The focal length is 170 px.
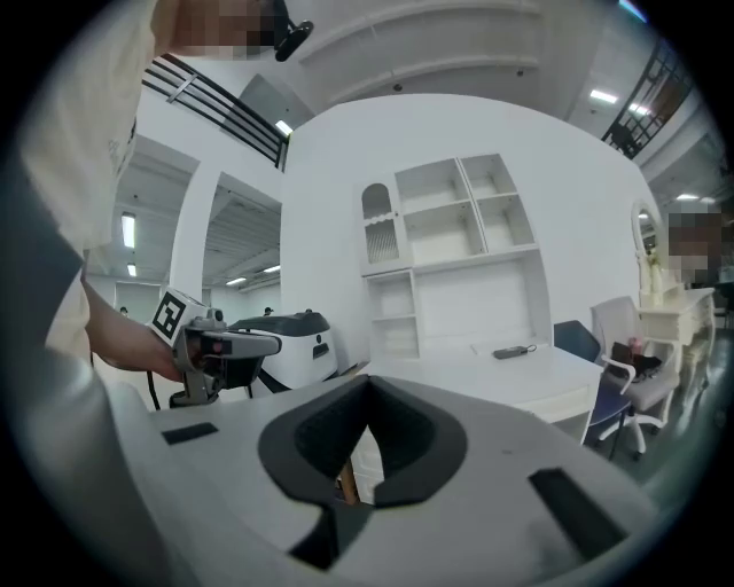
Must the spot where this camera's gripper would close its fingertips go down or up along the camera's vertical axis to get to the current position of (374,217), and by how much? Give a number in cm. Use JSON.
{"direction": "up", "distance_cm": 48.1}

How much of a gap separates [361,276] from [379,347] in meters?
0.458

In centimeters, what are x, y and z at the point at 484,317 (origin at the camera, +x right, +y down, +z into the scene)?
(73.6, 19.0, 96.0)

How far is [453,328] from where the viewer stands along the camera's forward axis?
40.58 inches

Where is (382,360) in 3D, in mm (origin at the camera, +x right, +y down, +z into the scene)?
(85, 432, 961)

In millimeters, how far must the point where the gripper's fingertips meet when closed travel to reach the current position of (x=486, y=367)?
816

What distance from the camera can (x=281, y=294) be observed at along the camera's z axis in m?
1.689

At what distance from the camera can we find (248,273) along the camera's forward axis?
4.562 meters

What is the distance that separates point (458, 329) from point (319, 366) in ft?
2.936

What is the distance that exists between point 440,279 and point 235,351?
3.690 feet

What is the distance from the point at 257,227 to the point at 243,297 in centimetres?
470.9

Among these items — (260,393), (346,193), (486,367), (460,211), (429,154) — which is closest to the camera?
(486,367)

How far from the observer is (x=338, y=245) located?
140.3 centimetres

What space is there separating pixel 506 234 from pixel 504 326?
0.591 metres

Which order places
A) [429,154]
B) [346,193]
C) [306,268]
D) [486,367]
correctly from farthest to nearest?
[306,268]
[346,193]
[429,154]
[486,367]

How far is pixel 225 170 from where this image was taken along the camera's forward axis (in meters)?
1.132

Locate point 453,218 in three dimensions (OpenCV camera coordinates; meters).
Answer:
(0.561, -0.451, 1.019)

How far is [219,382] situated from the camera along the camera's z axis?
197 mm

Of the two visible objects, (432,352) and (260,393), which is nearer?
(260,393)

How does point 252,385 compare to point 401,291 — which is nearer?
point 252,385

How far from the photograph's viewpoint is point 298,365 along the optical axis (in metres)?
0.832

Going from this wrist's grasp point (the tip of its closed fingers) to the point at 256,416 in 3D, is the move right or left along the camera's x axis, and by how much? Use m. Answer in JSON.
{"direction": "left", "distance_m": 0.036}

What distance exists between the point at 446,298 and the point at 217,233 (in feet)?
11.852

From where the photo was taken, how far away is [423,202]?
115.2 centimetres

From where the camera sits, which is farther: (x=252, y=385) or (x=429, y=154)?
(x=429, y=154)

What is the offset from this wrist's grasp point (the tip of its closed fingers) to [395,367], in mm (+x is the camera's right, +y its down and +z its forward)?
(147, 365, 733)

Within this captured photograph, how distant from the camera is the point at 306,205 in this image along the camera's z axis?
5.293ft
